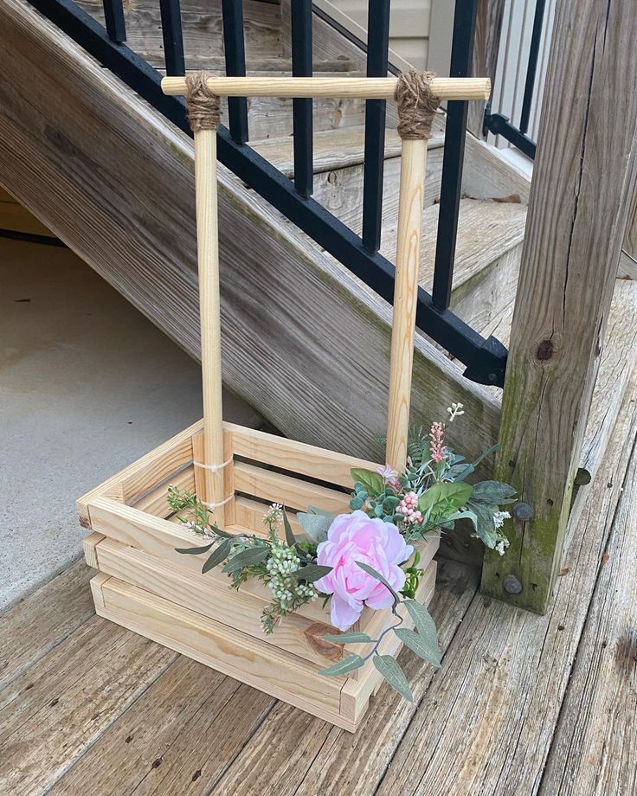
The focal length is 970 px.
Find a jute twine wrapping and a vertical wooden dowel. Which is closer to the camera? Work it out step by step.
Jute twine wrapping: at (415, 104), depth ≈ 97.3 cm
Vertical wooden dowel: at (209, 310), depth ≈ 115.0 cm
Compare the depths: 97.3 < 115.0
Answer: jute twine wrapping
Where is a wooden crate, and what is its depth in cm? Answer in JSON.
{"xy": [208, 598], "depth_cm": 108.8}
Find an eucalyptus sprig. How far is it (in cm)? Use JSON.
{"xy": [405, 634], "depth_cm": 93.9}
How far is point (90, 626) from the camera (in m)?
1.18
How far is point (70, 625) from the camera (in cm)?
117.2
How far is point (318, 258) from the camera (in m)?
1.22
